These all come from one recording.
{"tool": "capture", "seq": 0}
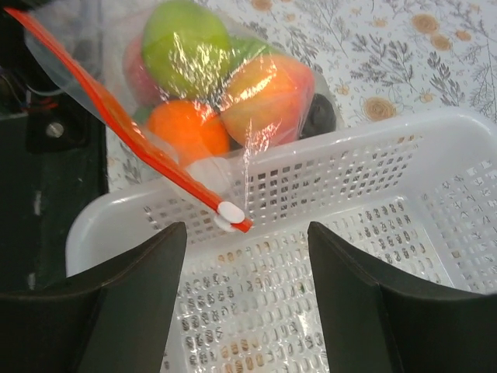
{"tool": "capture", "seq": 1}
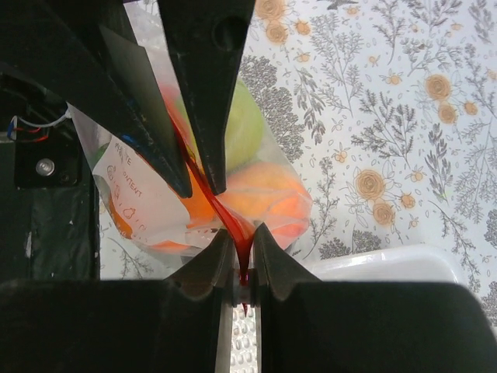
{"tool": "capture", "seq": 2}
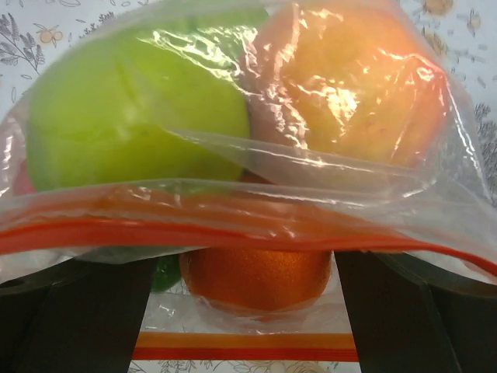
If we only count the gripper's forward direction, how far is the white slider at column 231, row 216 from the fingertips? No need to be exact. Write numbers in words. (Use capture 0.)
thirteen millimetres
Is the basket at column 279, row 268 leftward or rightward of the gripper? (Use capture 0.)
right
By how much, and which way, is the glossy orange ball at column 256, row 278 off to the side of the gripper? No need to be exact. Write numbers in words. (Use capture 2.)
five millimetres right
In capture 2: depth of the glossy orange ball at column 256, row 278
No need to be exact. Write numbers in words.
one hundred twenty-seven millimetres
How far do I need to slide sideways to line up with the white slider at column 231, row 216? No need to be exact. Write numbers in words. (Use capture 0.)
eight millimetres left
